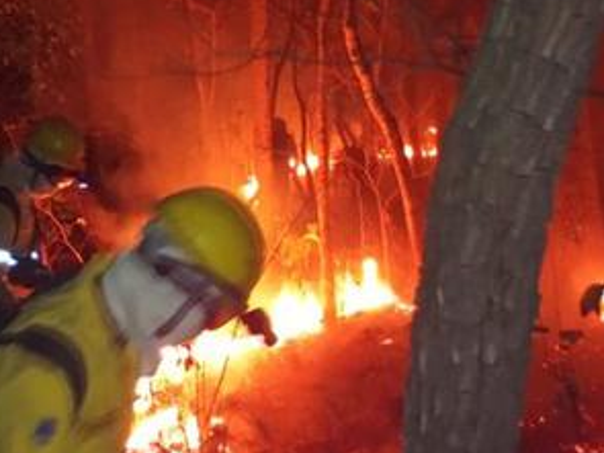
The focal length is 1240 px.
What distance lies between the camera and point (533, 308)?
3.03 meters

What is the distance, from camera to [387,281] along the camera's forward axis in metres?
13.2

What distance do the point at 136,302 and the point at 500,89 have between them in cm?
99

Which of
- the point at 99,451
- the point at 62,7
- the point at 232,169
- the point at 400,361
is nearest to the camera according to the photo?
the point at 99,451

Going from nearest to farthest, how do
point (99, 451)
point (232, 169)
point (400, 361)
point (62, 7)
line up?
1. point (99, 451)
2. point (62, 7)
3. point (400, 361)
4. point (232, 169)

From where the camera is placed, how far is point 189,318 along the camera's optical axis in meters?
2.76

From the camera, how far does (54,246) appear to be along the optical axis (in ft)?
27.1

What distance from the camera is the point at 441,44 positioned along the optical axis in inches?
575

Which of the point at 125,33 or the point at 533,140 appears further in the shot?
the point at 125,33

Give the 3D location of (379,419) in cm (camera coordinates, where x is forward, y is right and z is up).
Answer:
(957, 60, -148)

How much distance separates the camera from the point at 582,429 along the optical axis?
8.38 m

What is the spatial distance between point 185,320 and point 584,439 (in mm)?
5972

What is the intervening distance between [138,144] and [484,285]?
1119 cm

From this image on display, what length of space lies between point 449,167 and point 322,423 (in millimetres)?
6902

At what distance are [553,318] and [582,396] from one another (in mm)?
2748

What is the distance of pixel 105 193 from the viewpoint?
37.1ft

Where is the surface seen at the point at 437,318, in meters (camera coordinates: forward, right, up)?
(3.01, 0.32, -0.22)

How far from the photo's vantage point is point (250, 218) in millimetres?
2839

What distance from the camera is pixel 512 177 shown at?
2936mm

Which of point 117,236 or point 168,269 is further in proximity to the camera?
point 117,236

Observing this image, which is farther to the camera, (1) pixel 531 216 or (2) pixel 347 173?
(2) pixel 347 173

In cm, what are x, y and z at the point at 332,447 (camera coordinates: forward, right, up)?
(912, 22, -163)

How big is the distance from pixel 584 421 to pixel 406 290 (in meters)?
4.75
